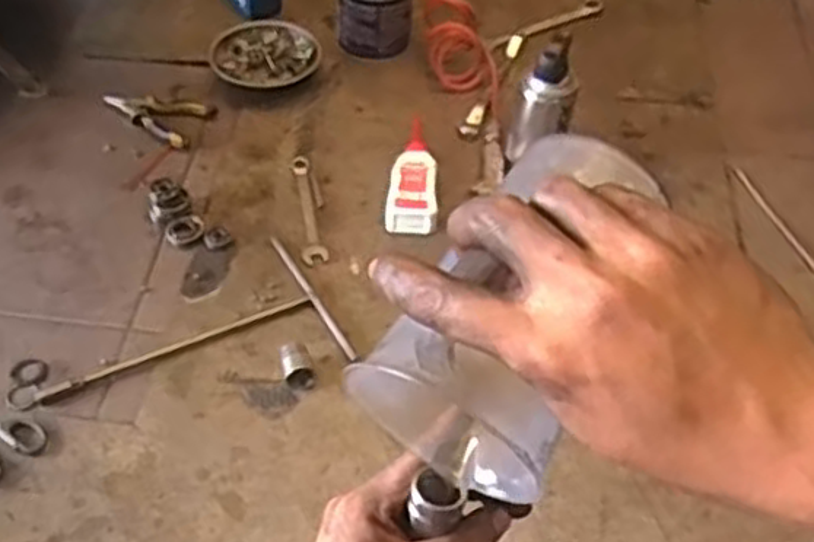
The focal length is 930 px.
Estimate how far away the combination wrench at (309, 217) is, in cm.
113.5
